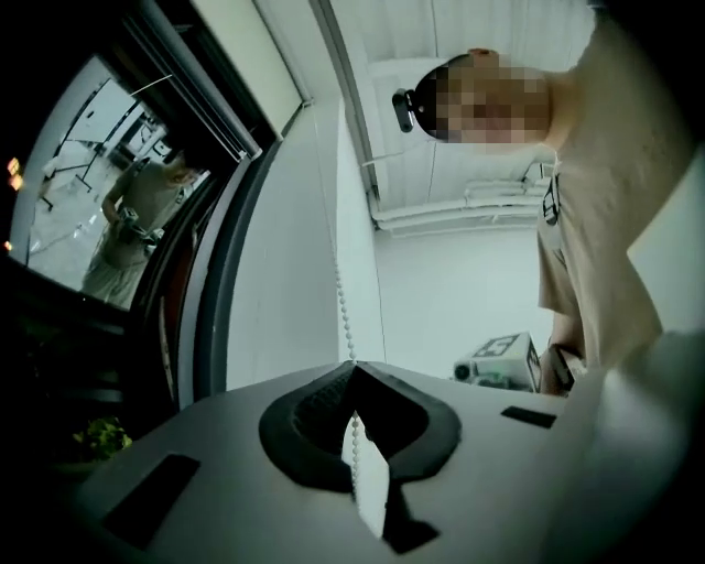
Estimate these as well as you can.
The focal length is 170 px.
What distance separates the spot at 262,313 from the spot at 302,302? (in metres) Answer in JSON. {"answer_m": 0.083}
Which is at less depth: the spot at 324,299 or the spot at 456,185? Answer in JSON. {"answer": "spot at 324,299"}
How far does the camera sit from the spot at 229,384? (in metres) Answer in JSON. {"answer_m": 0.240}
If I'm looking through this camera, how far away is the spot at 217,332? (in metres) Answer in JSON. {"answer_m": 0.254}
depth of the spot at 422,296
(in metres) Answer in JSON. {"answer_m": 1.649}
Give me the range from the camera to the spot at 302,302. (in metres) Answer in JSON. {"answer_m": 0.253}
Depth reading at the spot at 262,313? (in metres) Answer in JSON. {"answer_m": 0.268}
